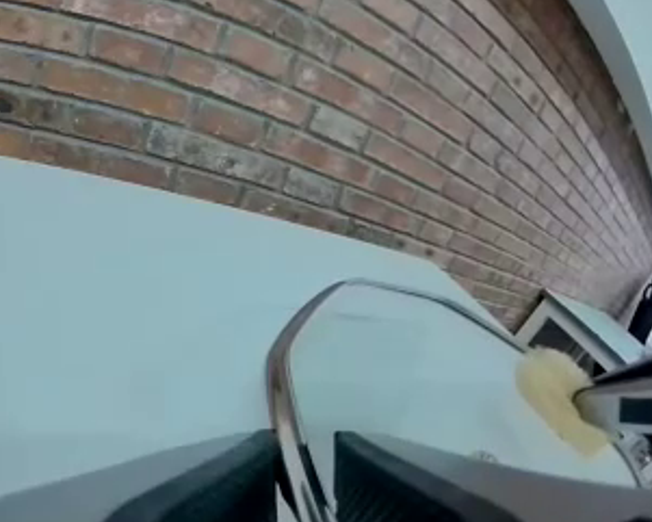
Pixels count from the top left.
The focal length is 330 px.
The 3D distance between point (596, 317) and point (115, 111) comes to 199.6 cm.
From where the picture was taken, point (308, 137) is about 56.7 cm away.
Of point (596, 317) and point (139, 425), nearest the camera position is point (139, 425).
In this photo, of point (115, 111) and point (326, 68), the one closer to the camera is point (115, 111).
Comparing how far point (100, 157) and point (414, 44) are from the camera, the farther is point (414, 44).
distance from point (100, 157) to point (326, 68) is roughly 39.8 cm
The direct distance between point (414, 44) and point (308, 137) works out to 26.8 cm.
